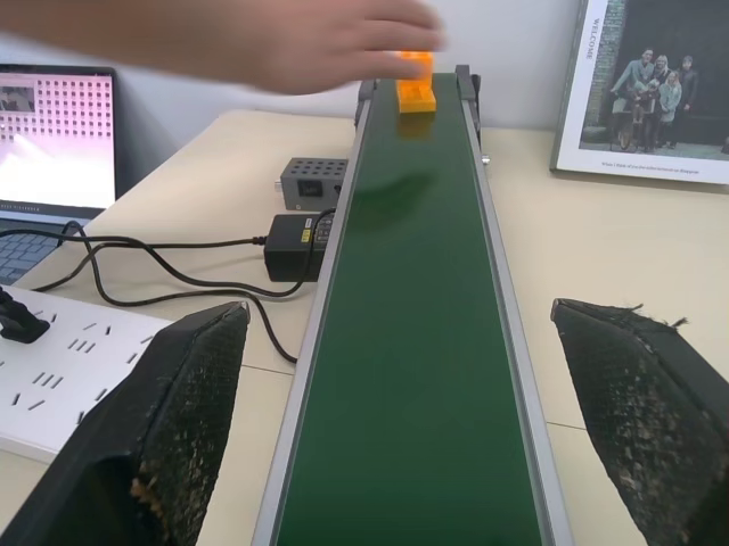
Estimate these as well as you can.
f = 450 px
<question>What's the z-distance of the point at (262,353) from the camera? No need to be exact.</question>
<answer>0.30 meters.</answer>
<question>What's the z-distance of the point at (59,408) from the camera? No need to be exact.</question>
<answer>0.23 meters.</answer>
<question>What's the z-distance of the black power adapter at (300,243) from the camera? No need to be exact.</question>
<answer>0.34 meters.</answer>
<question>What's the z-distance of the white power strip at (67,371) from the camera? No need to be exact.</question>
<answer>0.25 meters.</answer>
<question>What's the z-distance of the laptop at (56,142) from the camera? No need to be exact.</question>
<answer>0.73 meters.</answer>
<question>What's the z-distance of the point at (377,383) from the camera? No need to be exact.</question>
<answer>0.19 meters.</answer>
